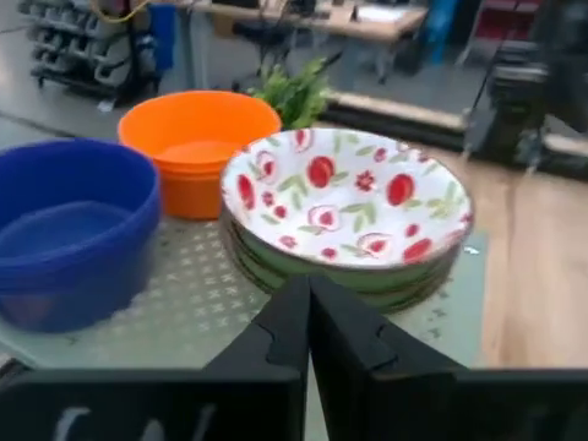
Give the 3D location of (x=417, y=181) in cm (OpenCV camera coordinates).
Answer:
(6.9, -2.2, 22.6)

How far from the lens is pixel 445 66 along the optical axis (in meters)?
3.849

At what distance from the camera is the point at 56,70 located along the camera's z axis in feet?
10.193

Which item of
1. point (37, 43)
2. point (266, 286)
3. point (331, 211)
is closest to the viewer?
point (266, 286)

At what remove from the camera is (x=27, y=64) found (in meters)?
3.494

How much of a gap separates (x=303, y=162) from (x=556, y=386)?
0.214 meters

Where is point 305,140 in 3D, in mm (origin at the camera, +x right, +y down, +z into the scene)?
(7, -48, 240)

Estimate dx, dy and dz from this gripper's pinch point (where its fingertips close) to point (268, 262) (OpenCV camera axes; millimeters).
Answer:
(-15, -3, 52)

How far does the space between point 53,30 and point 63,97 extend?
48.9 cm

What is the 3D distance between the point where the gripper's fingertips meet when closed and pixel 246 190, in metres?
0.114

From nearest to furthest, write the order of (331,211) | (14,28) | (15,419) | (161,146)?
(15,419) < (331,211) < (161,146) < (14,28)

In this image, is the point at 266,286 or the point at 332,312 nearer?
the point at 332,312

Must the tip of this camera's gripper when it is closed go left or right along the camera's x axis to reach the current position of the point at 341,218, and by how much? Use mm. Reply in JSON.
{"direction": "right", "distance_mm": 24}

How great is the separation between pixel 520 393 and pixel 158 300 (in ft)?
0.741

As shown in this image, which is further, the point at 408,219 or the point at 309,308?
the point at 408,219

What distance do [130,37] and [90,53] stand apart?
1.030 feet

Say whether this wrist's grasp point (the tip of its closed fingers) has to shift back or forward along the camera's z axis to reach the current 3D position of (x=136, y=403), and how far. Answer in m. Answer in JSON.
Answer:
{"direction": "back", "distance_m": 0.076}

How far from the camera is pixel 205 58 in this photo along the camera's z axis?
306.5 centimetres

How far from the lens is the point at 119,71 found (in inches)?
114.14

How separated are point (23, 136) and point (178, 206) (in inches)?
113.92

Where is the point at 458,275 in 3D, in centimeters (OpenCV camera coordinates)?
(11.0, 3.7, 27.0)

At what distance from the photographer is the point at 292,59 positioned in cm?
278.2

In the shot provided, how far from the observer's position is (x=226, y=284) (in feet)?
0.815

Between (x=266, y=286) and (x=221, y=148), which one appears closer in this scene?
(x=266, y=286)

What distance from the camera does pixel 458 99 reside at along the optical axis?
126.97 inches

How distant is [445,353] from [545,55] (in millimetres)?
353

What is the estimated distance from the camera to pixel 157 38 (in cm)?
313.1
